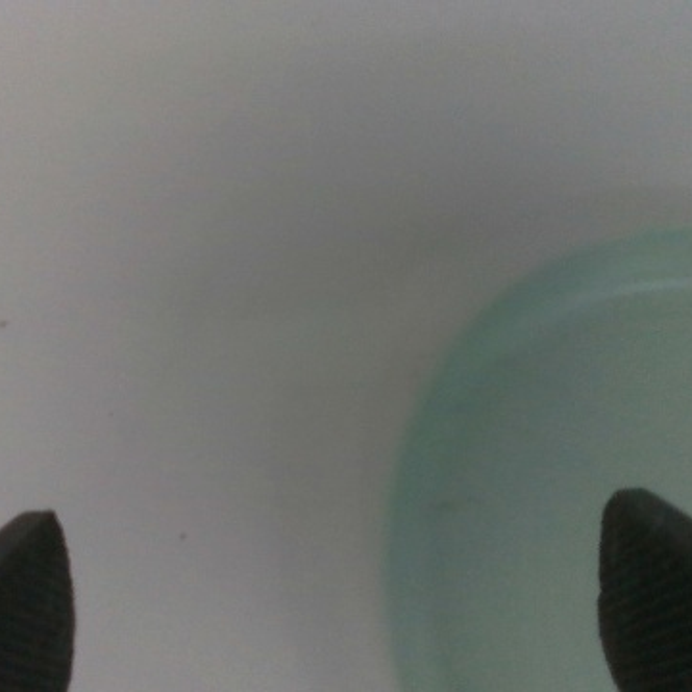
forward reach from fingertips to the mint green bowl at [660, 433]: 9.4 cm
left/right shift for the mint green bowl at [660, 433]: right: 8.2 cm
